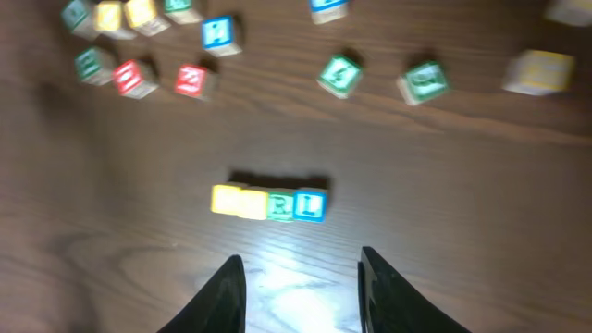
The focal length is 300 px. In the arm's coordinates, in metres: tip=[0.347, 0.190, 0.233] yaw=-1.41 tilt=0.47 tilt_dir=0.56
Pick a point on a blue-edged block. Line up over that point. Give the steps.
Blue-edged block: pixel (309, 198)
Where the gripper would land: (336, 196)
Error right in the image ≈ -0.026 m
Error up in the image ≈ 0.000 m
Image right, in the arm's axes = (cos(yaw), sin(yaw)) = (cos(-1.41), sin(-1.41)) = (0.160, -0.987)
Image up, in the arm's axes = (-sin(yaw), cos(yaw)) = (0.987, 0.160)
Move = error right × image right + error up × image up = -0.026 × (0.160, -0.987) + 0.000 × (0.987, 0.160) = (-0.004, 0.026) m
New position = tip + move = (0.347, 0.190) + (-0.004, 0.026) = (0.343, 0.216) m
Distance to move = √((-0.004)² + 0.026²) = 0.026 m
Lined up already (within 0.02 m)? 0.026 ≥ 0.02, so no
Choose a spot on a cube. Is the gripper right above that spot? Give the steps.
Cube: pixel (539, 70)
Where the gripper would land: (336, 196)
Error right in the image ≈ 0.178 m
Error up in the image ≈ 0.118 m
Image right, in the arm's axes = (cos(yaw), sin(yaw)) = (cos(-1.41), sin(-1.41)) = (0.160, -0.987)
Image up, in the arm's axes = (-sin(yaw), cos(yaw)) = (0.987, 0.160)
Move = error right × image right + error up × image up = 0.178 × (0.160, -0.987) + 0.118 × (0.987, 0.160) = (0.145, -0.157) m
New position = tip + move = (0.347, 0.190) + (0.145, -0.157) = (0.492, 0.033) m
Distance to move = √(0.145² + (-0.157)²) = 0.214 m
Lined up (within 0.02 m)? 0.214 ≥ 0.02, so no
